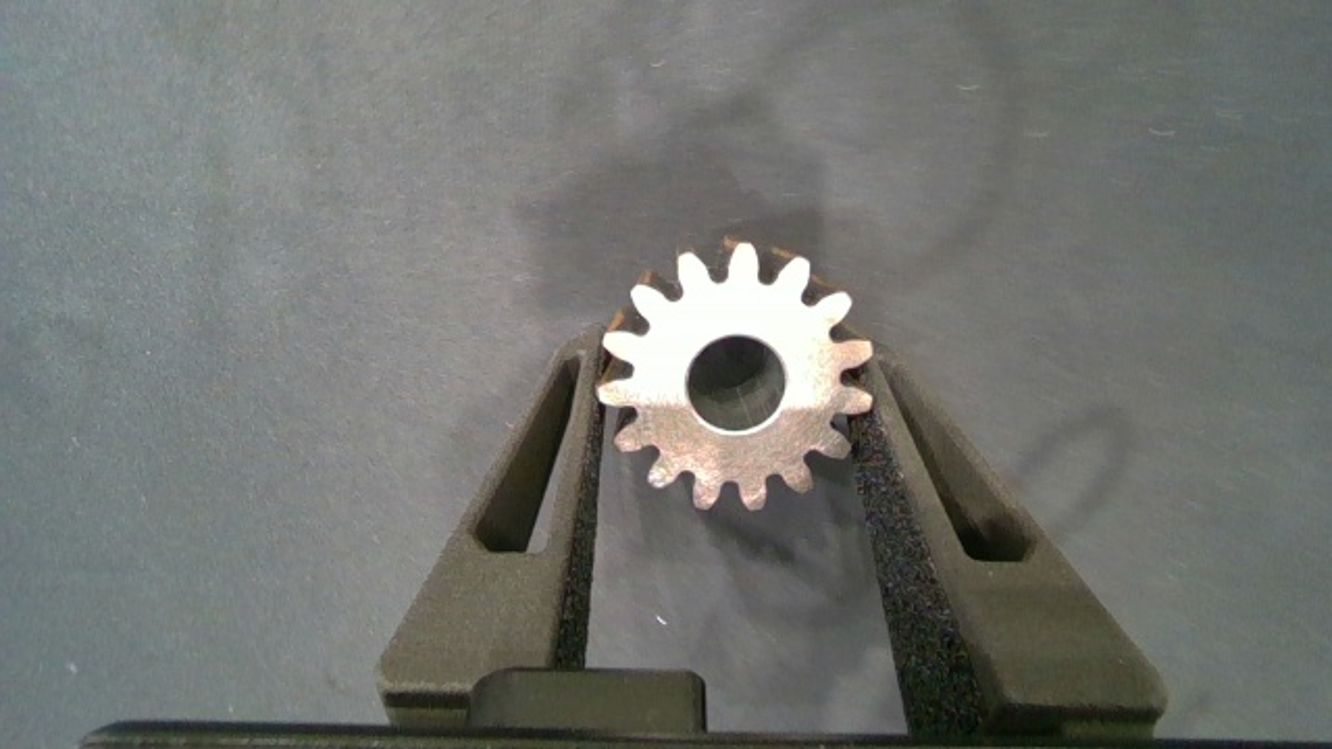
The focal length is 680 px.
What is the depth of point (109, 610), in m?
0.16
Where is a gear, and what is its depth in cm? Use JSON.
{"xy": [719, 437], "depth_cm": 11.1}
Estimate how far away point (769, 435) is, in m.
0.11
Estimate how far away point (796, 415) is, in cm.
10.9
